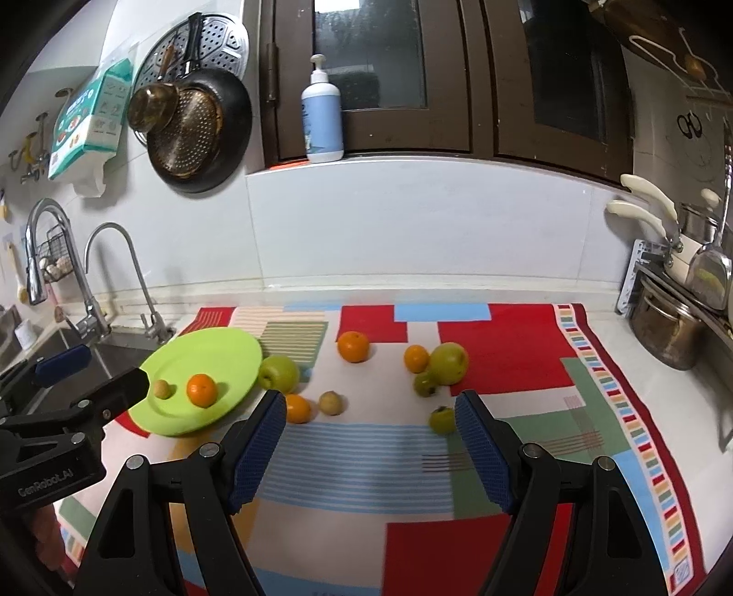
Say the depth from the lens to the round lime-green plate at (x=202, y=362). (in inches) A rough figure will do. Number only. 14
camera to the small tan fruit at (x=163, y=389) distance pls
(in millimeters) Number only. 291
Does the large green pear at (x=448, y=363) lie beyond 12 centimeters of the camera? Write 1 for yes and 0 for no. 1
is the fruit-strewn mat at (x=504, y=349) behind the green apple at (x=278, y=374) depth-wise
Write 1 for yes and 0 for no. 1
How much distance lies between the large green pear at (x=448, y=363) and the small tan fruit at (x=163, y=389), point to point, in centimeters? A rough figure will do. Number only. 36
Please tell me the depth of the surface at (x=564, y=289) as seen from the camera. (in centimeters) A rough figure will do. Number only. 43
